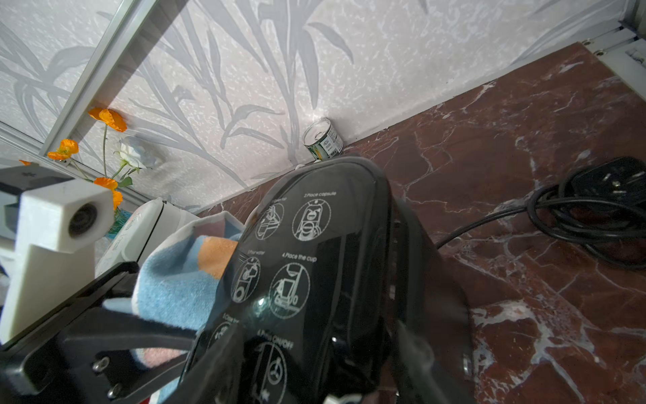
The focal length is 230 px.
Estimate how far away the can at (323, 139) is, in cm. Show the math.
Real size ≈ 6.7 cm
Opposite edges: (308, 150), (336, 132)
Size in pixels = √((336 - 308)² + (150 - 132)²) = 33 px
Distance from the camera = focal length × real size / size in pixels = 230 × 6.7 / 33 = 46.7 cm
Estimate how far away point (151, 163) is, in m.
0.606
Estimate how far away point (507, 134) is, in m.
0.320
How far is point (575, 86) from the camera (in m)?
0.299
